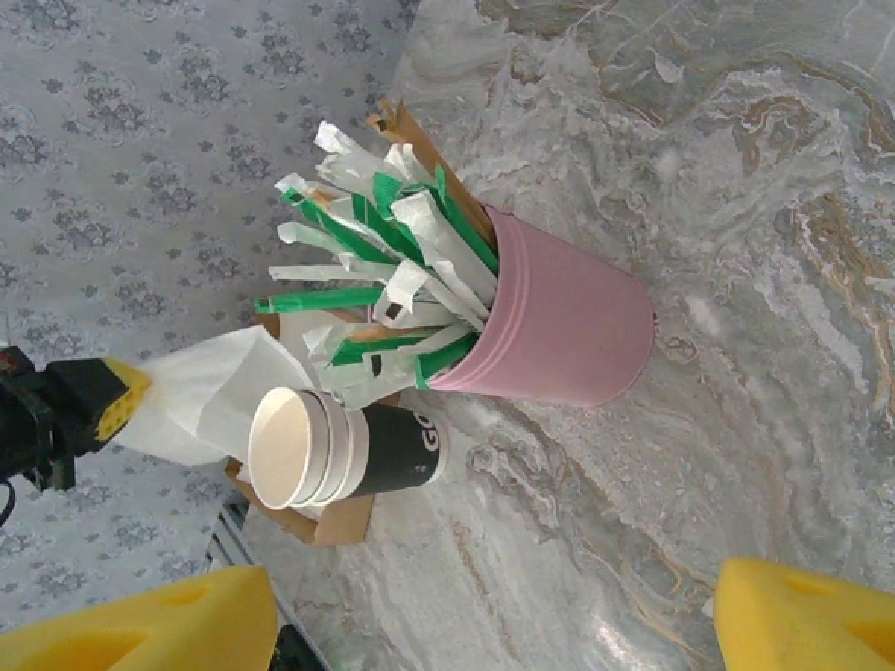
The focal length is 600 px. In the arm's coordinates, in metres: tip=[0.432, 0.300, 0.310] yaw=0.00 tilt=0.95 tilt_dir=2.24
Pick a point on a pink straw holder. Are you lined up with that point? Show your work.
Pink straw holder: pixel (561, 327)
Going straight down, the gripper lands at: (860, 528)
Gap right in the picture ≈ -0.108 m
Gap up in the picture ≈ 0.110 m
Picture right, in the arm's axes = (cos(yaw), sin(yaw)) = (cos(0.00), sin(0.00)) = (1.000, 0.000)
Picture up, in the arm's axes = (-sin(yaw), cos(yaw)) = (0.000, 1.000)
Move = gap right * picture right + gap up * picture up = -0.108 * (1.000, 0.000) + 0.110 * (0.000, 1.000) = (-0.108, 0.110) m
New position = tip + move = (0.432, 0.300) + (-0.108, 0.110) = (0.324, 0.410) m
Length of the move = sqrt((-0.108)^2 + 0.110^2) = 0.154 m
Lined up (within 0.02 m)? 0.154 >= 0.02, so no
